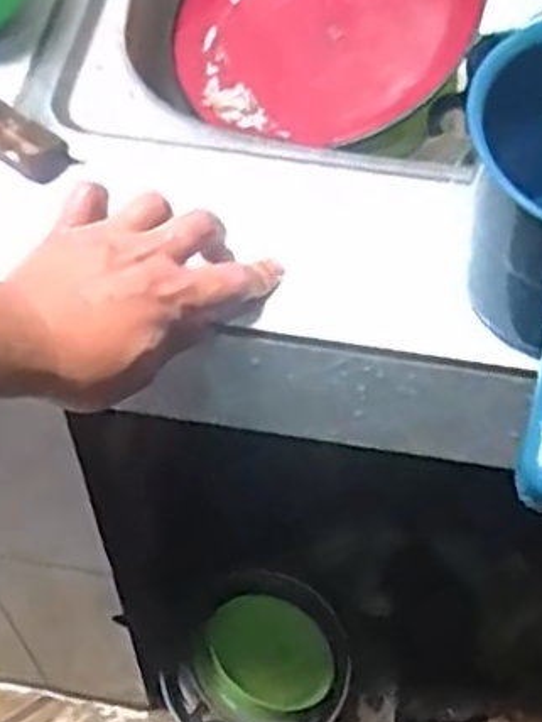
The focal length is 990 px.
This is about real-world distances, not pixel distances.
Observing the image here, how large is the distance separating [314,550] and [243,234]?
0.80 metres

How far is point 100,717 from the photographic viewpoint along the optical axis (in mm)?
1294

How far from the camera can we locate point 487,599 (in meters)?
1.32

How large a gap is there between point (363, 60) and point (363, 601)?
2.735 feet

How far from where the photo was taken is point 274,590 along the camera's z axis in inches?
49.91

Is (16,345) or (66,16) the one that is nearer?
(16,345)

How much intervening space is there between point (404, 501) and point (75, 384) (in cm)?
92.0

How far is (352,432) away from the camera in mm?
611

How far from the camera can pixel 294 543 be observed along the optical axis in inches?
52.95

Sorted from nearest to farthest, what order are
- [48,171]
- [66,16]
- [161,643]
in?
1. [48,171]
2. [66,16]
3. [161,643]

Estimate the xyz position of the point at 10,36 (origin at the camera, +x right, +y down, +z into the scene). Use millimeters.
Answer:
(-170, -211, 670)

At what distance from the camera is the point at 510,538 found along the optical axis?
51.46 inches

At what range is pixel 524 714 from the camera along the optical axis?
129.3 cm

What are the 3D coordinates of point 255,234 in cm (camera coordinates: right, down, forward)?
(-1.0, -7.8, 63.0)

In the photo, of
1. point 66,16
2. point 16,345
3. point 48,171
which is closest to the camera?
point 16,345

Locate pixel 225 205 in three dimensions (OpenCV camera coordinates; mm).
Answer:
(-28, -95, 620)

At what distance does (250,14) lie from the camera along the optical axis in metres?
0.76

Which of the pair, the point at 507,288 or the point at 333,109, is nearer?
the point at 507,288

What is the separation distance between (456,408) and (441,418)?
0.051ft

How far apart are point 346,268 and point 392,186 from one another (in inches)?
2.34

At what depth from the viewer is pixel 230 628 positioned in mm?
1255

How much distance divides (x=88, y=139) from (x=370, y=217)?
0.18 m

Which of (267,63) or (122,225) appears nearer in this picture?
(122,225)
